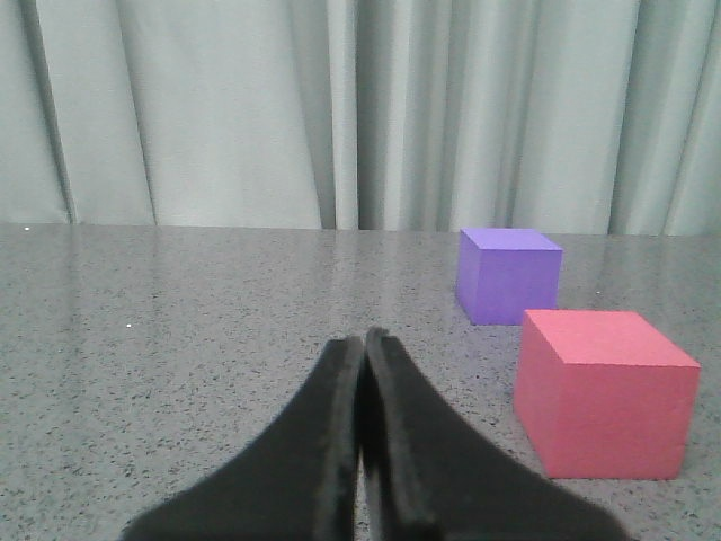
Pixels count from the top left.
Input: distance camera the spot at pixel (626, 23)
Output: ~60.4 centimeters
Input: What distance is the spot at pixel (606, 504) from the camera at?
Output: ~23.9 centimeters
Input: Relative to the spot at pixel (69, 494), how far back does the spot at pixel (285, 100) sit?
Output: ~38.9 centimeters
Input: What distance separates the spot at pixel (548, 352) from the camera?
Output: ~25.7 centimeters
